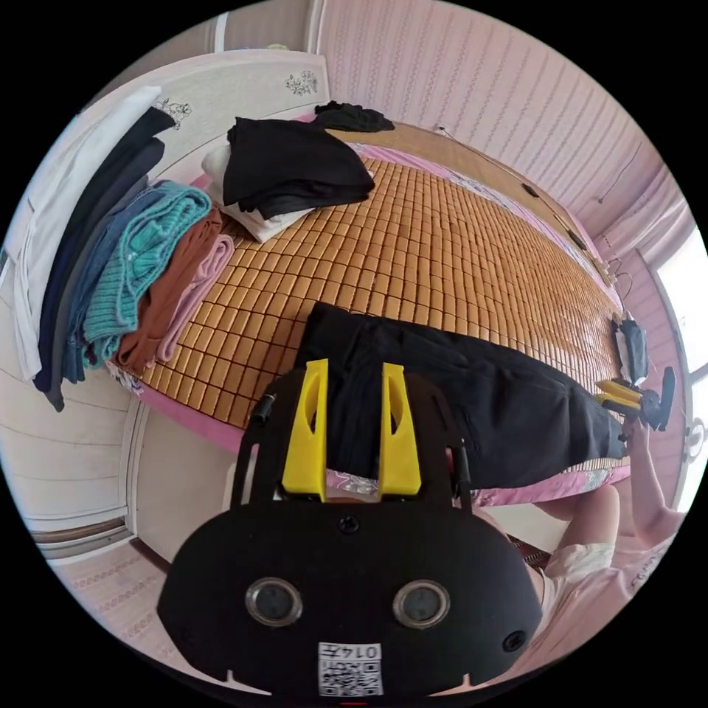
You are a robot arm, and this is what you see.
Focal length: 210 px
Depth comparison between the surface at <393, 322> and the surface at <443, 184>: which is farther?
Options: the surface at <393, 322> | the surface at <443, 184>
the surface at <443, 184>
Given the surface at <483, 481> and the surface at <302, 434>, return the one closer to the camera.
Options: the surface at <483, 481> | the surface at <302, 434>
the surface at <302, 434>
Distance of the surface at <443, 184> relative to the surface at <490, 282>?
Options: 16.9 in | 27.7 in
16.9 in
From where this photo was taken, how far away is the surface at <490, 282>?
Options: 4.7 in | 25.0 in | 14.3 in | 8.2 in
14.3 in
How far does the surface at <352, 279> lie from the point of view of this shot?
Options: 2.9 in | 5.9 in | 12.2 in | 1.4 in
12.2 in
Estimate the distance from the camera to the surface at <182, 383>.
Options: 2.4 in | 9.3 in | 6.0 in | 3.8 in
9.3 in
Checking: how far is the surface at <182, 383> from the surface at <393, 322>?
Options: 26.9 in | 12.6 in
12.6 in
